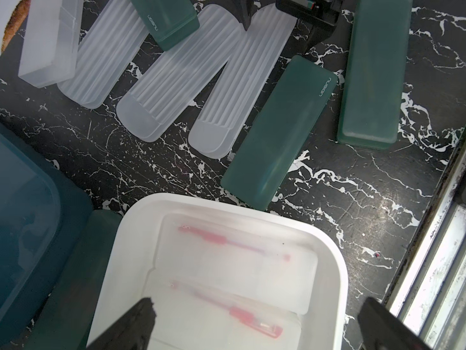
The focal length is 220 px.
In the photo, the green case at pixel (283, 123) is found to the right of the gripper.
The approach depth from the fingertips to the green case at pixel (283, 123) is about 22.2cm.
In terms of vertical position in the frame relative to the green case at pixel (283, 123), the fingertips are further down.
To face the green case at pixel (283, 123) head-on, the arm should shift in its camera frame up.
